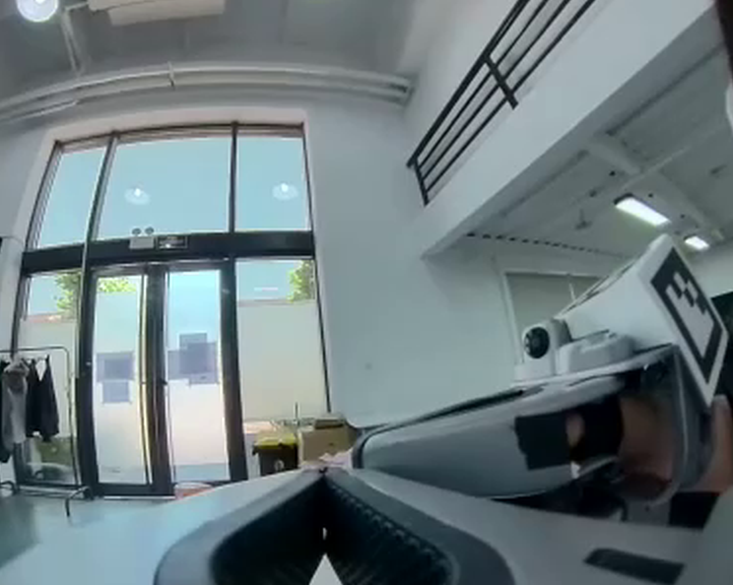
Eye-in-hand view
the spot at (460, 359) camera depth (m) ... 3.12
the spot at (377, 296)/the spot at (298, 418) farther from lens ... spot at (377, 296)
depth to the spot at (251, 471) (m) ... 2.32
